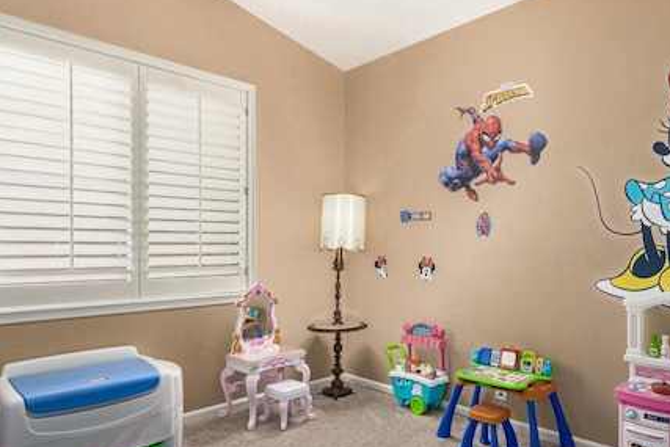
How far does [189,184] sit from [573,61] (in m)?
2.53

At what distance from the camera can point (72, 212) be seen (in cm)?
303

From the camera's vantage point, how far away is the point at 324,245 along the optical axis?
13.2 ft

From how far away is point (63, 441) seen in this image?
8.26 ft

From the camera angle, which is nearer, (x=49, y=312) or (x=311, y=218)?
(x=49, y=312)

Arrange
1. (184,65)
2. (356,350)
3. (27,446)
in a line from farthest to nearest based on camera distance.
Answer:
(356,350) → (184,65) → (27,446)

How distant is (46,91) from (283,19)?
1651mm

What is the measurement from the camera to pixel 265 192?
385cm

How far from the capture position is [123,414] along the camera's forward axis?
268cm

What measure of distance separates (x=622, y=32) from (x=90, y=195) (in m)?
3.11

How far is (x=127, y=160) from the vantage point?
3244 mm

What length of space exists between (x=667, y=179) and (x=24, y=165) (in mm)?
3364

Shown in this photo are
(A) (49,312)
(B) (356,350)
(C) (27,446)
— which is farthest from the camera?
(B) (356,350)

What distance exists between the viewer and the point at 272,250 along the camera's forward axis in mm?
3887

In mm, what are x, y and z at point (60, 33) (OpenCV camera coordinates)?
(-1495, -1042, 3053)

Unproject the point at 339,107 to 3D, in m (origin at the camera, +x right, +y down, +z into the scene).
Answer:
(0.06, -0.98, 4.35)

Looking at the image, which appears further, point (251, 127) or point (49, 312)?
point (251, 127)

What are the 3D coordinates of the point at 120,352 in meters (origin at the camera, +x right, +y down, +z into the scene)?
(-1.26, 0.77, 3.13)

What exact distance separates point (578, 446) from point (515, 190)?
1558 mm

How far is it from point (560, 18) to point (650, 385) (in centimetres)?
210

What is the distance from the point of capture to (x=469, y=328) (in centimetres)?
329

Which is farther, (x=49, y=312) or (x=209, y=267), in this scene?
(x=209, y=267)

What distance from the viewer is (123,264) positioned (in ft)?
10.5
